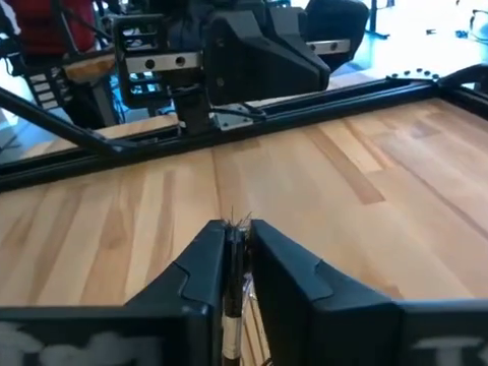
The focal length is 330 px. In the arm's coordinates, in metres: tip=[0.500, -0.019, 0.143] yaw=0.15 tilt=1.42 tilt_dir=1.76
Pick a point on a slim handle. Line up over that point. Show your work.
Slim handle: pixel (239, 253)
Where the gripper would land: below the picture
Gap right in the picture: about -0.001 m
Gap up in the picture: about -0.012 m, after correcting for the viewing angle (in raw pixels, the point is above the landing spot)
Picture right, in the arm's axes = (cos(yaw), sin(yaw)) = (cos(0.15), sin(0.15)) = (0.989, 0.149)
Picture up, in the arm's axes = (-sin(yaw), cos(yaw)) = (-0.149, 0.989)
Move = gap right * picture right + gap up * picture up = -0.001 * (0.989, 0.149) + (-0.012) * (-0.149, 0.989) = (0.001, -0.012) m
New position = tip + move = (0.500, -0.019) + (0.001, -0.012) = (0.501, -0.031) m
Distance to move = sqrt(0.001^2 + (-0.012)^2) = 0.012 m
Lined up already (within 0.02 m)? 0.012 < 0.02, so yes
